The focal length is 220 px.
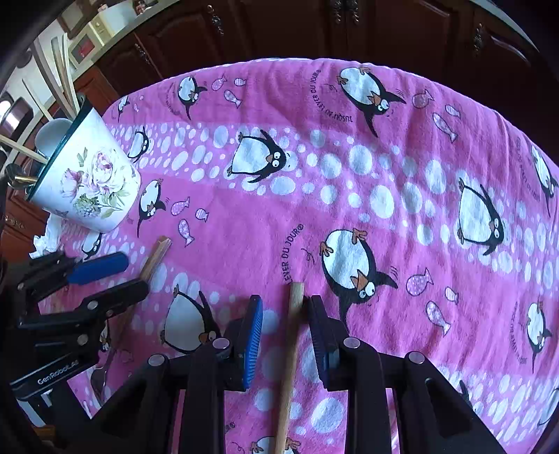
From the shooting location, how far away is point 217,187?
0.17 meters

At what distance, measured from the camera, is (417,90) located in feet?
0.36

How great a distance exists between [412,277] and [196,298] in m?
0.14

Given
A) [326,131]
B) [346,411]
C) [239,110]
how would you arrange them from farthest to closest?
[239,110] → [326,131] → [346,411]

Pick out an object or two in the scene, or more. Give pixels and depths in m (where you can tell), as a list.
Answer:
- long wooden stick (291,349): 0.114 m
- fork (153,258): 0.152 m
- cloth (384,174): 0.139 m
- floral white mug (85,182)

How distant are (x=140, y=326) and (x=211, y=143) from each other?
18.0cm

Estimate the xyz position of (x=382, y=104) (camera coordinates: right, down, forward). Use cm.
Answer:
(7.7, -11.0, 12.5)

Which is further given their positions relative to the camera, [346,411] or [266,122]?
[266,122]

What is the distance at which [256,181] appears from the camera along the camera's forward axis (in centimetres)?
16.2

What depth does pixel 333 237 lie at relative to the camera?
0.443 feet

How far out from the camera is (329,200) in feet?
0.47

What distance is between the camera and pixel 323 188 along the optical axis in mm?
148

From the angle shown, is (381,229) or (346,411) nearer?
(346,411)

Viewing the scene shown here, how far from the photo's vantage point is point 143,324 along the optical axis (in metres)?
0.14

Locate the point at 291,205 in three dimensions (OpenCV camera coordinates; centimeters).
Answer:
(0.7, -3.0, 14.9)

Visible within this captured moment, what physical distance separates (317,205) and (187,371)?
0.405 feet

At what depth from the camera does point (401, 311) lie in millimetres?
111

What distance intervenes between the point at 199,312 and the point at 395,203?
0.505 feet
